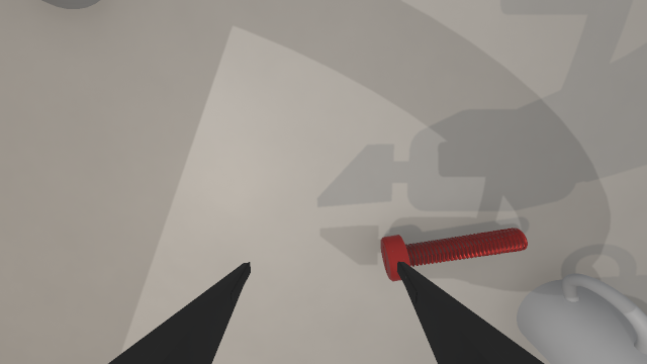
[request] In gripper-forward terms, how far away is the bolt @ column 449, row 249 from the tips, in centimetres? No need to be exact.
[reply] The bolt @ column 449, row 249 is 5 cm ahead.
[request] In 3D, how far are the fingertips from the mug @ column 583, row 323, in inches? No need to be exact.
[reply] 9 in from the fingertips.
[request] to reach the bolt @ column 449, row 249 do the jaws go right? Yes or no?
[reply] yes
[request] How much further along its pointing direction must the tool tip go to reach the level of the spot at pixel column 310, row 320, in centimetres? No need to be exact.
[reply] Approx. 8 cm.
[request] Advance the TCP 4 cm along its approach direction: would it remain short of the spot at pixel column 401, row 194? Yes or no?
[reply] yes
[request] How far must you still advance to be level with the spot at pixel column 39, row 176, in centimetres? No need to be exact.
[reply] About 8 cm, forward only.
